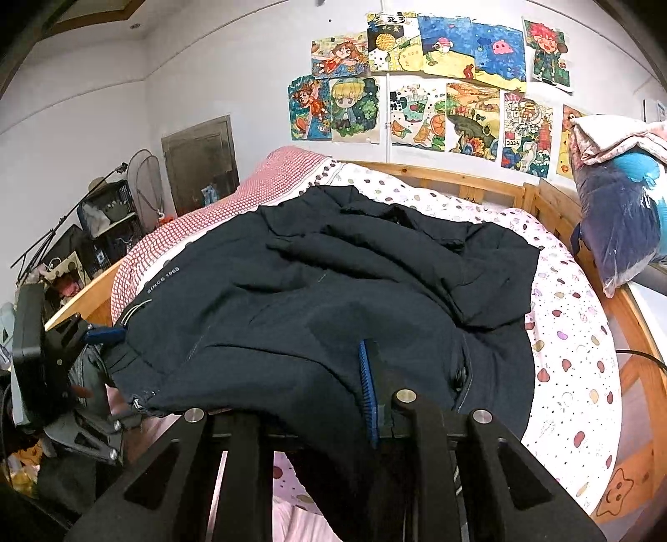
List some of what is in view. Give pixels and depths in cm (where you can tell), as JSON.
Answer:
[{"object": "wooden headboard", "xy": [442, 175], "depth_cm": 103.6}, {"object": "bed", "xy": [575, 375]}, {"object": "dark navy jacket", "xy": [325, 300]}, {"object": "spotted sheet", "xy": [571, 346]}]

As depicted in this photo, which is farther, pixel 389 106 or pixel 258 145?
pixel 258 145

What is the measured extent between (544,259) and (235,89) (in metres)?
1.76

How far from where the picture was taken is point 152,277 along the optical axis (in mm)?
303

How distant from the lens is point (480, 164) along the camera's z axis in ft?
3.17

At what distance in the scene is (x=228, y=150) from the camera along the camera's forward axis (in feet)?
4.88

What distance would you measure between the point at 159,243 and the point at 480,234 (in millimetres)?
620

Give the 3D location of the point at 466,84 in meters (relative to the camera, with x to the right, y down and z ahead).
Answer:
(0.582, -0.874, 0.771)

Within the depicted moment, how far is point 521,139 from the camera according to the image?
801 mm

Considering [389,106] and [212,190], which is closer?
[389,106]

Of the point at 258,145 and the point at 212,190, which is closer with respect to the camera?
the point at 258,145

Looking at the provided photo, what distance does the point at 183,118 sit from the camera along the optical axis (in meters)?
1.45

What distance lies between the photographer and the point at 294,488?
0.599ft

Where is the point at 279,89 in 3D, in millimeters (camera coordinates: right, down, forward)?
(-310, -1069, 1119)

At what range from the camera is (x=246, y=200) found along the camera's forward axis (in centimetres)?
57.8

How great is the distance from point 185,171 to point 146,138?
678 mm

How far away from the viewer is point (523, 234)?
0.50 m

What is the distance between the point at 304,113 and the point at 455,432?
146.7cm
